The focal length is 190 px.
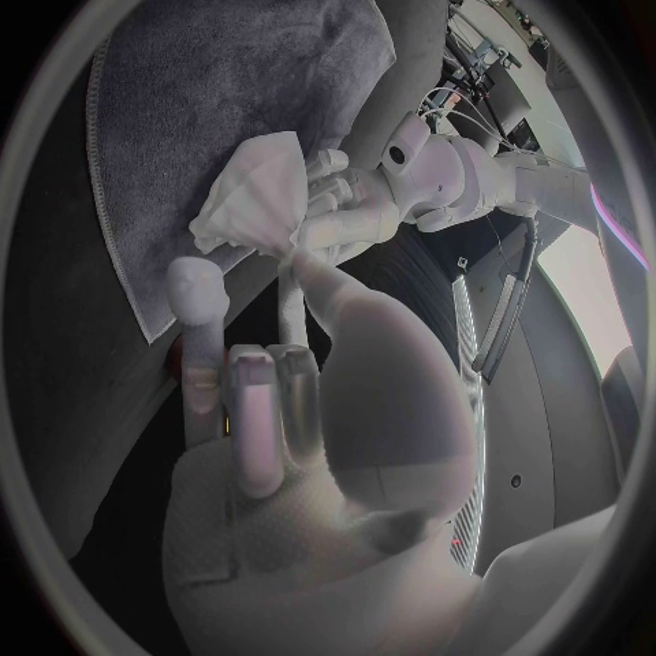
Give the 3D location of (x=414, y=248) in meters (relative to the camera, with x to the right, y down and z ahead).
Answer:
(1.139, -0.795, 2.030)

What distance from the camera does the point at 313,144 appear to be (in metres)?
0.198

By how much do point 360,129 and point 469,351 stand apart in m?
2.073

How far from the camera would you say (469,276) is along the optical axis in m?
2.074

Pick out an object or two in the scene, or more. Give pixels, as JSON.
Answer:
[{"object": "grey mat", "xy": [205, 82]}]

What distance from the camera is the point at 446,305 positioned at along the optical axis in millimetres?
1932

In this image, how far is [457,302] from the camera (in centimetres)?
207.3

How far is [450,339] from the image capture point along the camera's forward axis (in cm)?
169.9

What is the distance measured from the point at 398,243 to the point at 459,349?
3.848ft

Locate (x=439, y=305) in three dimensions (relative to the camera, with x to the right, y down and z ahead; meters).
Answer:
(1.319, -0.205, 1.830)

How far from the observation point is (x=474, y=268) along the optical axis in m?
2.036

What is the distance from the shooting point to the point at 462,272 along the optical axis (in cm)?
216.8

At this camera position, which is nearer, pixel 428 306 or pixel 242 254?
pixel 242 254

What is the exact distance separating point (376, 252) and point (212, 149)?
5.317 ft

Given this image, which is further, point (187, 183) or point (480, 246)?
point (480, 246)

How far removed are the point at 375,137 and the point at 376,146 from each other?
7.1 centimetres

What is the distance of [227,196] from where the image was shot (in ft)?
0.353

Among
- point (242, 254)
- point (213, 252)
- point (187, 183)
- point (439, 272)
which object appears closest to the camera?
point (187, 183)
